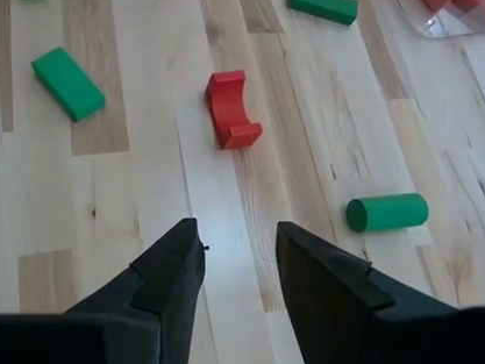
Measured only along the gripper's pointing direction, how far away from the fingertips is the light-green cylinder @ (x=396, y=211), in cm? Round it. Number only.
19
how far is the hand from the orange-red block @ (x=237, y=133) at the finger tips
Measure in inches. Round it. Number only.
8
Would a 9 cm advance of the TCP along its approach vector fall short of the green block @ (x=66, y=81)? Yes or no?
yes
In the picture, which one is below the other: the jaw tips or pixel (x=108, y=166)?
the jaw tips
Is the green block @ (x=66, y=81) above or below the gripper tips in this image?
above
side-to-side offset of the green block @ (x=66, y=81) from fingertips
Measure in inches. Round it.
5 to the left
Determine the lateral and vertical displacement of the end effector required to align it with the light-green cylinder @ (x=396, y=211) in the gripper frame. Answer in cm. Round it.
15 to the right; 9 down
